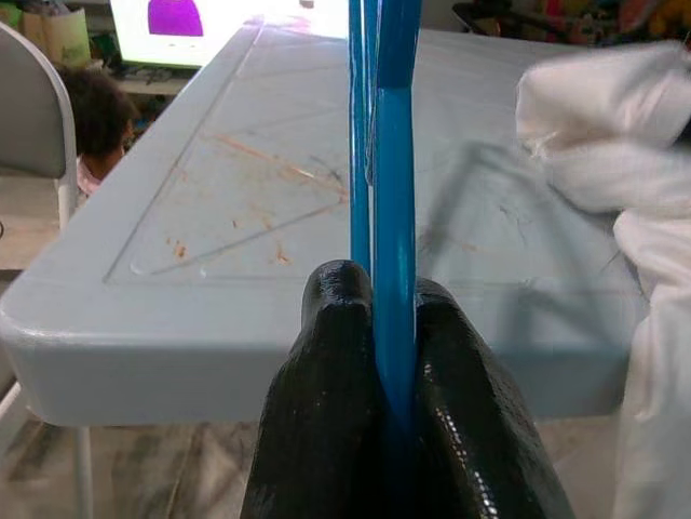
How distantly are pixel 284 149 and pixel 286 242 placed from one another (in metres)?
0.100

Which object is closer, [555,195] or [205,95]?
[555,195]

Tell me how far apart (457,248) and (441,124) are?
16.0 centimetres

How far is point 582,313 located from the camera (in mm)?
171

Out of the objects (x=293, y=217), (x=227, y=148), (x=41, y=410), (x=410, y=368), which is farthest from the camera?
(x=227, y=148)

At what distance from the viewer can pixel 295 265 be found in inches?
7.16

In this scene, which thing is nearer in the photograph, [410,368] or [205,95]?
[410,368]

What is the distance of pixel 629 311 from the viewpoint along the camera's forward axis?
0.569ft

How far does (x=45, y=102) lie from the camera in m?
0.579

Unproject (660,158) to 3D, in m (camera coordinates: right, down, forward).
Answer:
(0.145, -0.048, 0.204)

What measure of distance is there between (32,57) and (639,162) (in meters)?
0.698

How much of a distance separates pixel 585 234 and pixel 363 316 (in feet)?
0.609

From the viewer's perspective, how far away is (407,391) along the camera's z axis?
0.205 ft

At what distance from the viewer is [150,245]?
0.615ft

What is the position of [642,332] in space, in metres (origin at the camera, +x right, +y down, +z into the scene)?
(0.106, 0.026, 0.157)

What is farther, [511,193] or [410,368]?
[511,193]

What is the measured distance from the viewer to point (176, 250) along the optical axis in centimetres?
18.6

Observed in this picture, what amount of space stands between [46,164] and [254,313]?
23.34 inches

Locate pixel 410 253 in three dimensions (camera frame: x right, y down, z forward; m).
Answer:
(0.009, -0.001, 0.068)

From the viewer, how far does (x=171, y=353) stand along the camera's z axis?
0.154 metres

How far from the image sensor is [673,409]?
0.498 ft

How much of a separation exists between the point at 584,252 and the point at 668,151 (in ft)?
0.211

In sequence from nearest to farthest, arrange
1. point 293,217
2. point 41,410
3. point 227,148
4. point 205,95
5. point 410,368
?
point 410,368 < point 41,410 < point 293,217 < point 227,148 < point 205,95
